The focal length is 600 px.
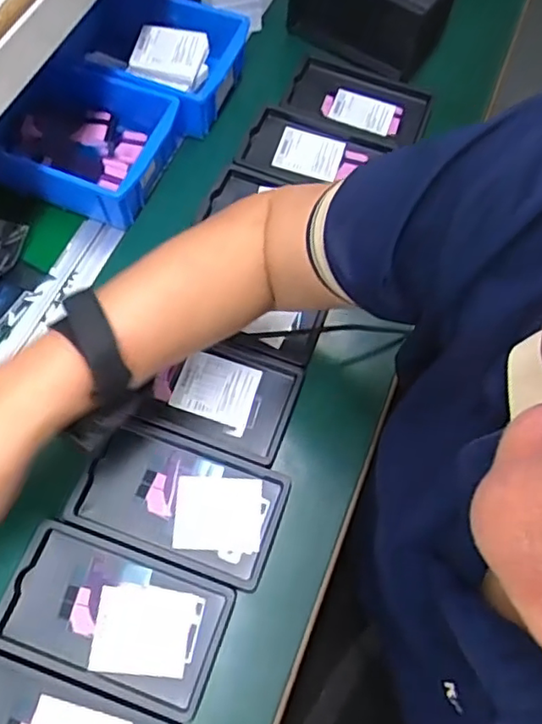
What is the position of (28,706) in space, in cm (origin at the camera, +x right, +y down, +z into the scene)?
(-17.0, 24.1, 43.3)

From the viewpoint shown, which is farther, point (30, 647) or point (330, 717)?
point (330, 717)

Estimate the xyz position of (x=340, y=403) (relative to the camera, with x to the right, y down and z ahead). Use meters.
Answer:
(0.061, 0.036, 0.537)

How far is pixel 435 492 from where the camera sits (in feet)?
1.036

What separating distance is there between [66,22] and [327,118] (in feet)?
1.433

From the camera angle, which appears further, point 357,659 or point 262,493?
point 357,659

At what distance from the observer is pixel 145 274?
388mm

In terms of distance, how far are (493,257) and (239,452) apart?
298 millimetres

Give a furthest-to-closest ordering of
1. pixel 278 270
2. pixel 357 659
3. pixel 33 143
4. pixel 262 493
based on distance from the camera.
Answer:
pixel 33 143
pixel 357 659
pixel 262 493
pixel 278 270

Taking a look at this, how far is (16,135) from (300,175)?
29.8 cm

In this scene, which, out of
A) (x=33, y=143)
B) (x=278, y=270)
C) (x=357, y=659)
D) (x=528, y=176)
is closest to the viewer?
(x=528, y=176)

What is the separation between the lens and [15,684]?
43.5 centimetres

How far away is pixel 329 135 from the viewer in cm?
64.8

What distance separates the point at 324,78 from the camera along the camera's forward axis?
688 millimetres

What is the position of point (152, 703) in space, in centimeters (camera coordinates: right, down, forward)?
(-8.3, 23.9, 43.2)

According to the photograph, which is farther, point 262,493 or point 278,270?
point 262,493

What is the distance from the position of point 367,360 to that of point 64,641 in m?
0.332

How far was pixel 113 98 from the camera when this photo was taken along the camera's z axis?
61.1 centimetres

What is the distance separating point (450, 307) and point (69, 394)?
0.736ft

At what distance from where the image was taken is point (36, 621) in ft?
1.482

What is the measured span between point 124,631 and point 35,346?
0.755ft

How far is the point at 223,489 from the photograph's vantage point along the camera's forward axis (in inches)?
19.73

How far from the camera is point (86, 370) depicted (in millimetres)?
365
